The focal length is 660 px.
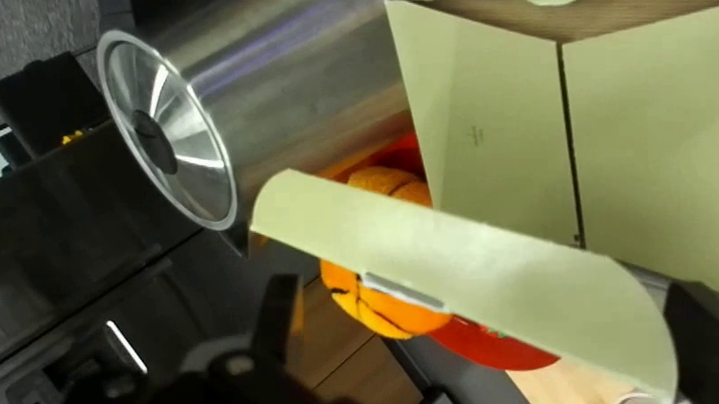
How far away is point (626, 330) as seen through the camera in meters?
0.15

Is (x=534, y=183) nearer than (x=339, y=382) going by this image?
Yes

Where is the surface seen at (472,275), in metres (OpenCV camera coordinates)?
(0.030, 0.020, 0.177)

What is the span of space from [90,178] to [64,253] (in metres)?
0.29

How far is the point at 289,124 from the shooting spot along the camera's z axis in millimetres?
331

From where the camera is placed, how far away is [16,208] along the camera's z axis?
220.7 cm

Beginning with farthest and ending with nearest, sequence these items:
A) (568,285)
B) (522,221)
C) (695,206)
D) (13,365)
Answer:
(13,365), (522,221), (695,206), (568,285)

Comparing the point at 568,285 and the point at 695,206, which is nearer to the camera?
the point at 568,285

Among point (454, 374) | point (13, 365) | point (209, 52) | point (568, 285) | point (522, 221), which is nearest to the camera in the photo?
point (568, 285)

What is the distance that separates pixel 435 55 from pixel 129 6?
0.507ft

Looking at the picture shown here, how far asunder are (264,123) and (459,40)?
0.11 metres

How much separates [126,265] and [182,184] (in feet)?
6.71

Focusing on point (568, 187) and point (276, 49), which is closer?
point (568, 187)

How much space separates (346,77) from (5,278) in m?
2.12

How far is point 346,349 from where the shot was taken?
2610 millimetres

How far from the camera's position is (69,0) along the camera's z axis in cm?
341.8

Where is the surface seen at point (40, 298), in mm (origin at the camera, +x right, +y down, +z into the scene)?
(-1031, 315, 2125)

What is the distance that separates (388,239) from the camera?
0.19 m

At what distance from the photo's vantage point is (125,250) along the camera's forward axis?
228.2cm

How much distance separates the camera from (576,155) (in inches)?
9.37

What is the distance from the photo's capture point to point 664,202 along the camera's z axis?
22.5 cm

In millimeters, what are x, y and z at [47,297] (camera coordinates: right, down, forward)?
(-1015, 313, 2133)

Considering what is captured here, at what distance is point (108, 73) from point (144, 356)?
6.565 ft
